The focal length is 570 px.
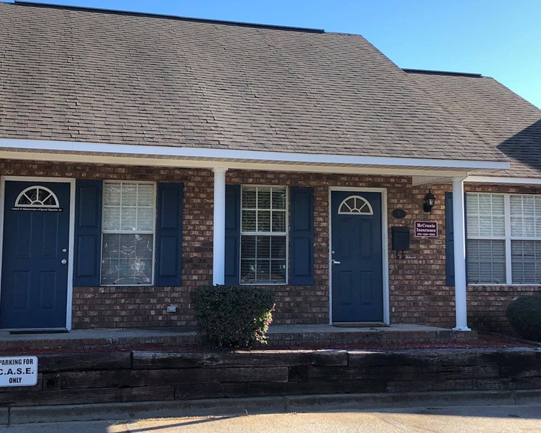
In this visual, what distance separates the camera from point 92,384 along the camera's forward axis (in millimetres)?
6016

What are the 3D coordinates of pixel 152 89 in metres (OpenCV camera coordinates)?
(-1.82, -1.96, 8.81)

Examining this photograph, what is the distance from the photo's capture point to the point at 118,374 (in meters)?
6.09

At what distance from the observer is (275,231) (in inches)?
363

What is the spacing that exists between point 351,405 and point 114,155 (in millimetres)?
4363

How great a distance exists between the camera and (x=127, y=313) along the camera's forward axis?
8555 millimetres

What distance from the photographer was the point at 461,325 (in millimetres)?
8500

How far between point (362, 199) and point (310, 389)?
3886 mm

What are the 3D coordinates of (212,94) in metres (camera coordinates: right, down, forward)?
(-0.91, -1.91, 9.00)

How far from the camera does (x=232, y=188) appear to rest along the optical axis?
356 inches

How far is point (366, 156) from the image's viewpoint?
800 cm

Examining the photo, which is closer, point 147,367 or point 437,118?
point 147,367

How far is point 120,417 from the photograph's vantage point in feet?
19.3

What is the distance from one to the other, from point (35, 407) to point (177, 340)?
7.09 ft

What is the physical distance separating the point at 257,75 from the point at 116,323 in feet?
15.7

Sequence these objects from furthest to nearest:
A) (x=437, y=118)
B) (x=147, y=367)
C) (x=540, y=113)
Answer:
(x=540, y=113), (x=437, y=118), (x=147, y=367)

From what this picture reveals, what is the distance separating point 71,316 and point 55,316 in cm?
24

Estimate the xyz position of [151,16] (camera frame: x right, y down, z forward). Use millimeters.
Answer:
(-2454, -4112, 11797)

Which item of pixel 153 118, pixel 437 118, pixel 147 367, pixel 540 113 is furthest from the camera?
pixel 540 113

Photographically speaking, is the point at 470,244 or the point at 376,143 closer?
the point at 376,143

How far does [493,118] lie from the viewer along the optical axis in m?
11.2

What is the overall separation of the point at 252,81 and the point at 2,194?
4.33 metres

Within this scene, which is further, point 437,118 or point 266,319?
point 437,118
